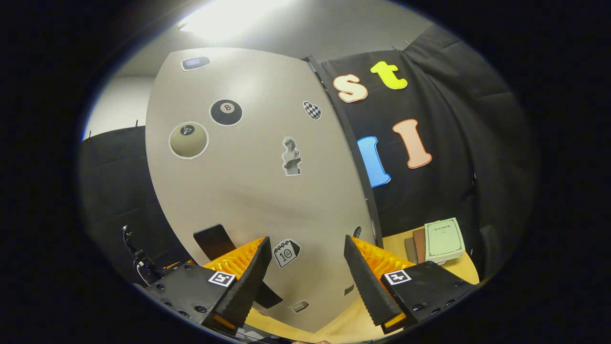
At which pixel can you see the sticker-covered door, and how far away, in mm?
(248,191), 158 mm

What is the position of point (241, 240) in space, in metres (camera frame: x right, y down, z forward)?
(-0.067, 0.077, 0.136)

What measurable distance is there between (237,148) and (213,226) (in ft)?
0.32

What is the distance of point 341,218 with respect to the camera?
0.896ft

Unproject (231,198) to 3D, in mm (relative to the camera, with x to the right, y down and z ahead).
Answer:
(-76, 26, 142)

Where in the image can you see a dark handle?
[215, 241]

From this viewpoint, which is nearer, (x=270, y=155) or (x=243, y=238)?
(x=243, y=238)

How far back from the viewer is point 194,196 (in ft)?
0.37

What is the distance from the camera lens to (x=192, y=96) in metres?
0.12

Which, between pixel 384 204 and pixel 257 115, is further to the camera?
pixel 384 204

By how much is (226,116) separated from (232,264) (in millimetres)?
173

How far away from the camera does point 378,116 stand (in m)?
0.72

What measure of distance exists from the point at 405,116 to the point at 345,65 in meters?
0.54

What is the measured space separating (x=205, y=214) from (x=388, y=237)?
2.925ft

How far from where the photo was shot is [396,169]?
2.371ft

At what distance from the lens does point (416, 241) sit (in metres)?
0.51

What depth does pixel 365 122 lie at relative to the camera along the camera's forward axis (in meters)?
0.74

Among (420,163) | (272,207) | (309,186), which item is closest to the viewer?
(272,207)

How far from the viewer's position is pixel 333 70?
74.9cm
